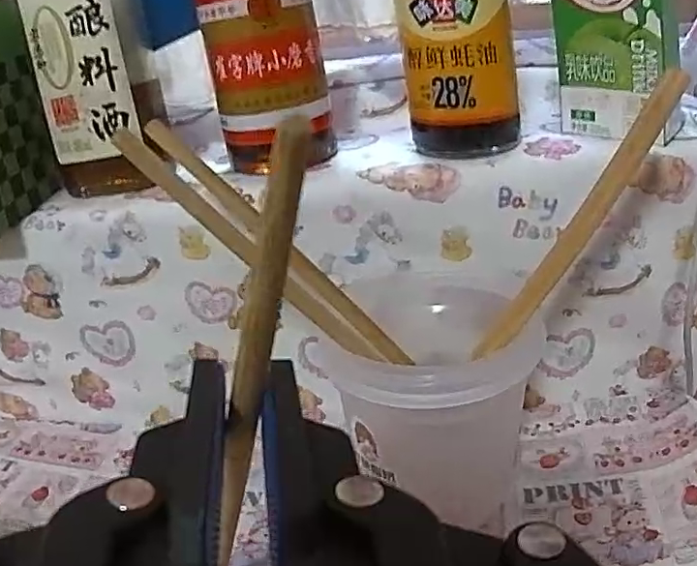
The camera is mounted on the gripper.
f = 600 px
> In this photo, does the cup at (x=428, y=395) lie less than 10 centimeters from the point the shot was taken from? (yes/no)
no
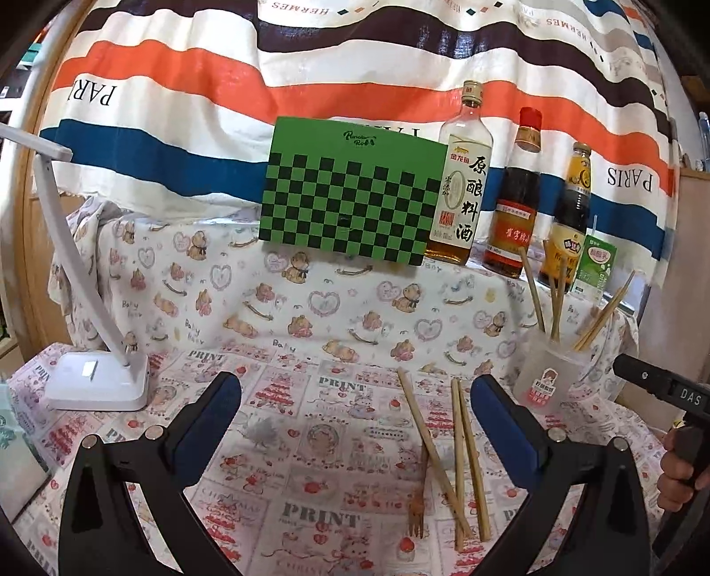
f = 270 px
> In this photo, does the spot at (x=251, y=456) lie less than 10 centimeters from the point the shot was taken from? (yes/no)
no
